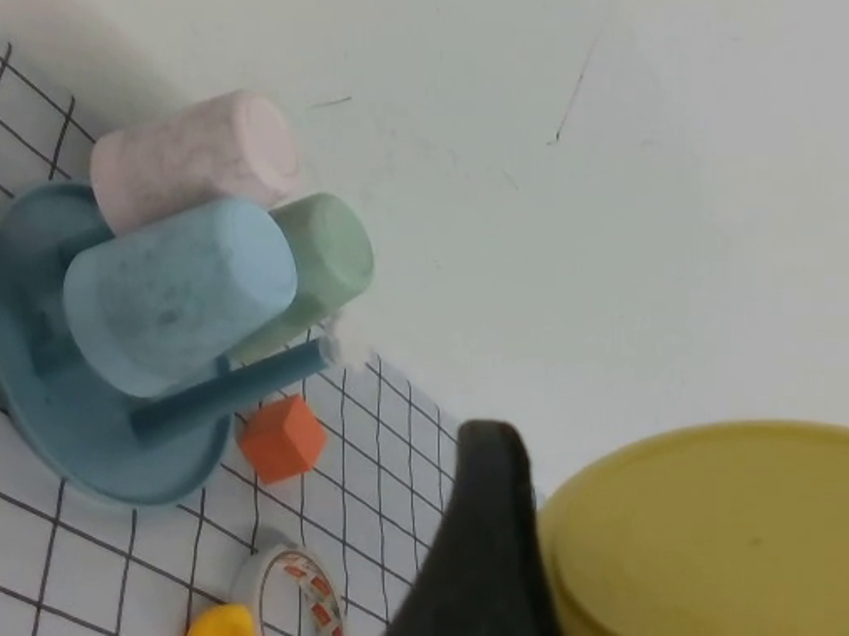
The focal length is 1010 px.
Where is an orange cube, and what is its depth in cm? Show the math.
Pixel: (278, 439)
Opposite edges: (250, 462), (316, 417)
Apparent size = √((316 − 250)² + (462 − 417)²) = 80 px
Real size ≈ 4.7 cm
Depth = focal length × real size / apparent size = 1010 × 4.7 / 80 = 59.3 cm
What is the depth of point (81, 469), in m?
0.472
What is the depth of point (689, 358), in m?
0.808
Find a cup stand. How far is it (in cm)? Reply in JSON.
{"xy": [47, 369], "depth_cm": 48.1}
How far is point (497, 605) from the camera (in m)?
0.079
